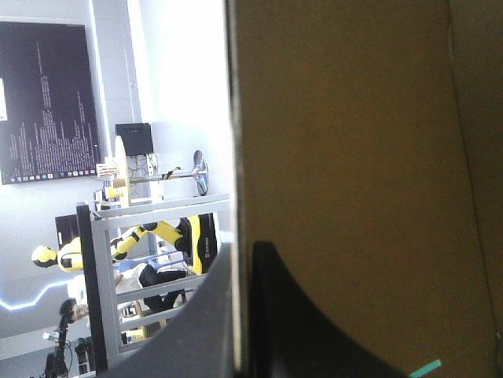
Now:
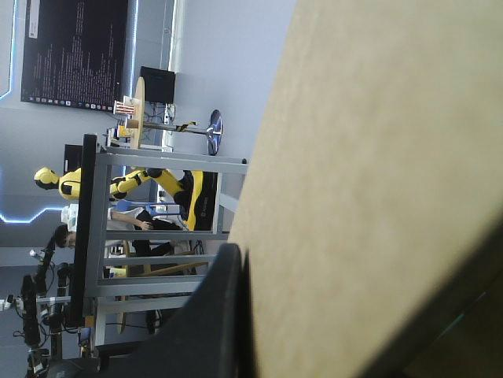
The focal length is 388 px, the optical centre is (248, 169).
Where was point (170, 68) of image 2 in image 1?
[143, 120]
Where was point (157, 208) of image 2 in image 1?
[160, 259]
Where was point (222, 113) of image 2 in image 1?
[203, 152]
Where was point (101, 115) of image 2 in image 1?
[86, 180]
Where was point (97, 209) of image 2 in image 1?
[103, 276]
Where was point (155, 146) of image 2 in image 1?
[144, 198]
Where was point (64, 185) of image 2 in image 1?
[63, 259]
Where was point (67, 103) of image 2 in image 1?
[50, 176]
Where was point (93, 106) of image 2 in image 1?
[75, 173]
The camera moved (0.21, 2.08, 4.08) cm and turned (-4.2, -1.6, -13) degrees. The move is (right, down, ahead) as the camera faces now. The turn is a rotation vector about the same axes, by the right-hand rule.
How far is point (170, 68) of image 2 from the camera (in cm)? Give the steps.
In image 1: (143, 120)
Lens distortion: small
Without the rotation = (143, 120) rotated by (4.2, 1.6, 13) degrees = (170, 70)
Disparity in y = 70 - 68 = 2 px, too small to triangulate
Depth by eye: about 545.4 cm
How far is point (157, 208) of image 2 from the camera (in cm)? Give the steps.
In image 1: (160, 259)
Lens distortion: small
Without the rotation = (160, 259) rotated by (4.2, 1.6, 13) degrees = (158, 209)
Disparity in x = 158 - 157 = 1 px, too small to triangulate
Depth by eye: about 467.6 cm
